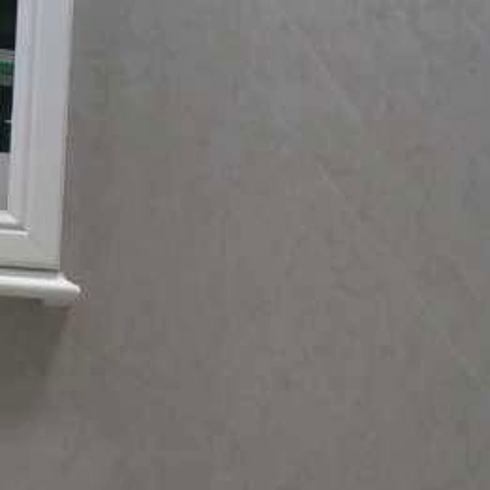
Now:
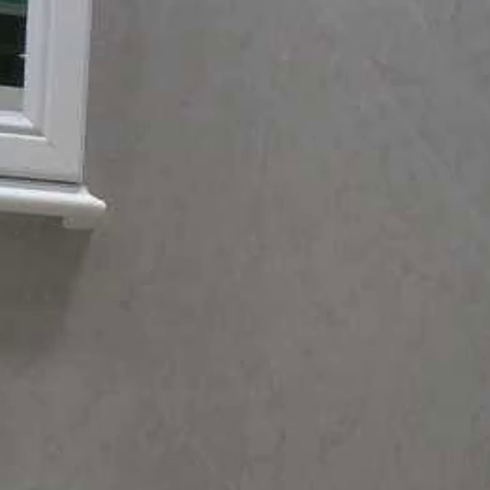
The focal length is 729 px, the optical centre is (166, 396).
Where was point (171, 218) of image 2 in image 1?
[140, 296]
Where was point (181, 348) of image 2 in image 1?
[150, 411]
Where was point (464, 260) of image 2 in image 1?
[405, 328]
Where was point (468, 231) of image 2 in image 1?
[407, 303]
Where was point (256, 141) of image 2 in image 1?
[215, 227]
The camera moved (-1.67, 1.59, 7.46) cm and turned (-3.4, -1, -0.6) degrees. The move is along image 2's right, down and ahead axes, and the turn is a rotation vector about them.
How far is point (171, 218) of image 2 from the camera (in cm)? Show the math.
Same point in image 1: (140, 296)
Lens distortion: small
Corrected for the turn = (140, 296) rotated by (3.4, 1, 0.6) degrees = (154, 251)
Shift in y = 251 - 218 = 33 px
Pixels from centre = 251 - 396 = -145 px
Depth = (focal length * move down - pixels from centre * move ahead) / shift = (729 * 1.59 - (-145) * 7.46) / 33 = (1159.11 - (-1081.7)) / 33 = 2240.81 / 33 = 67.9 cm
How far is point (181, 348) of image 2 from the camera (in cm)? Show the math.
Same point in image 1: (150, 411)
Lens distortion: small
Corrected for the turn = (150, 411) rotated by (3.4, 1, 0.6) degrees = (163, 368)
Shift in y = 368 - 348 = 20 px
Pixels from centre = 368 - 396 = -28 px
Depth = (focal length * move down - pixels from centre * move ahead) / shift = (729 * 1.59 - (-28) * 7.46) / 20 = (1159.11 - (-208.88)) / 20 = 1367.99 / 20 = 68.4 cm
